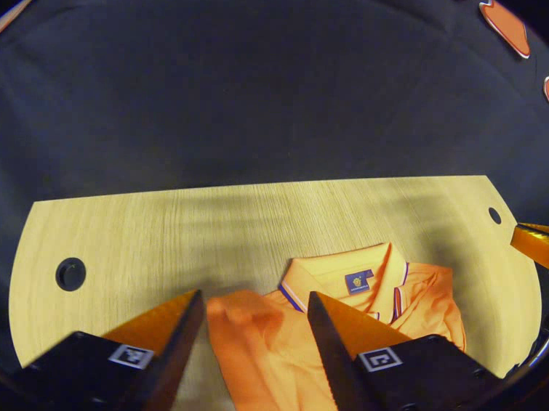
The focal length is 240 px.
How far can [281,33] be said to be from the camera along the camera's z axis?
0.139m

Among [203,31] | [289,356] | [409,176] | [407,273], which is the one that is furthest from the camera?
[409,176]

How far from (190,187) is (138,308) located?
0.698 ft

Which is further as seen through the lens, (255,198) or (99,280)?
(255,198)

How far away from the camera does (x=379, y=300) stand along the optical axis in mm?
255

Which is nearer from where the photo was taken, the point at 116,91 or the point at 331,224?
the point at 116,91

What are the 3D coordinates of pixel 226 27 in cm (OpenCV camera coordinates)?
(-3.4, -15.7, 12.7)

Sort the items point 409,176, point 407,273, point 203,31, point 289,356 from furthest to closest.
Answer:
point 409,176, point 407,273, point 289,356, point 203,31

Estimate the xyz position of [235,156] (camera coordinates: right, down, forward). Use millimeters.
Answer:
(-50, -71, 288)

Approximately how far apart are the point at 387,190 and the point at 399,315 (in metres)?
0.251

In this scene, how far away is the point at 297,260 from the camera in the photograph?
28.5 centimetres

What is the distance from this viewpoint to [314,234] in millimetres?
320

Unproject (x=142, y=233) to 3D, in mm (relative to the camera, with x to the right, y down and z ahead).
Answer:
(-185, 46, 286)

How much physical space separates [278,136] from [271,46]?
0.128m

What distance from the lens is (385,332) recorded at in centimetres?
8.6

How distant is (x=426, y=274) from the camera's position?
286 millimetres

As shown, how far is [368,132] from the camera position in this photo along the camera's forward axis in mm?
275

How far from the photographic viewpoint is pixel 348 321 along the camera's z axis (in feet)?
0.340

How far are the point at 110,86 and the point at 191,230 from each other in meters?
0.229

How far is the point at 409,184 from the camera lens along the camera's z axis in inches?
16.31

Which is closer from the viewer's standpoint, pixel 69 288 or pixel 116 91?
pixel 116 91

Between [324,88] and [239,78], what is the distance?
0.085 meters
